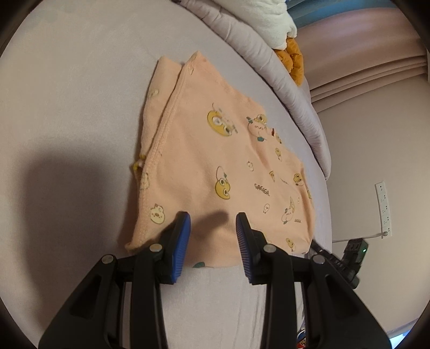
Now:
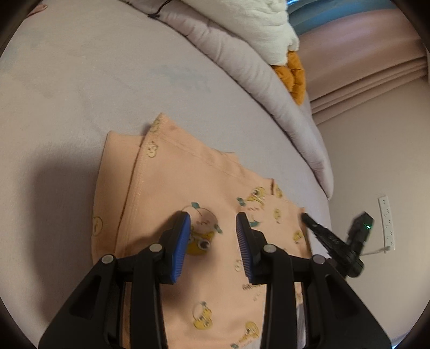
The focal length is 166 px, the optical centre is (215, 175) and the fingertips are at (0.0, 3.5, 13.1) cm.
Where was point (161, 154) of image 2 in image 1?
[196, 74]
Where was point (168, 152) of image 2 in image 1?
[200, 75]
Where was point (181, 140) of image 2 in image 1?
[209, 70]
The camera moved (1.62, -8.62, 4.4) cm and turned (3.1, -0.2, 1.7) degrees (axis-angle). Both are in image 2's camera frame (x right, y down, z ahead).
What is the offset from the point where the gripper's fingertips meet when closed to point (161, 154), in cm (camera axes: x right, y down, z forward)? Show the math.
Same point in image 1: (196, 74)
Lens distortion: too large to triangulate
Estimated depth ≈ 12.6 cm
Right of the camera ≈ -4.3 cm
Down from the camera ≈ -1.7 cm
From the fingertips = (right, down, depth) − fingertips = (-4.3, -1.7, 12.6) − (0.0, 3.5, 13.1) = (-4.3, -5.2, -0.5) cm
Would closing now pinch that exact spot? no
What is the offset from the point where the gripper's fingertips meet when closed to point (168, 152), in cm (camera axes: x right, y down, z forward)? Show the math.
Same point in image 1: (200, 75)
Lens distortion: too large to triangulate
Estimated depth ≈ 13.1 cm
Right of the camera = (x − centre x) × depth ÷ focal length = (168 − 215) × 13.1 ÷ 166 = -3.7 cm
Down from the camera = (y − centre y) × depth ÷ focal length = (152 − 175) × 13.1 ÷ 166 = -1.8 cm
From the fingertips = (right, down, depth) − fingertips = (-3.7, -1.8, 13.1) − (0.0, 3.5, 13.1) = (-3.7, -5.3, 0.0) cm
Would closing now pinch that exact spot? no
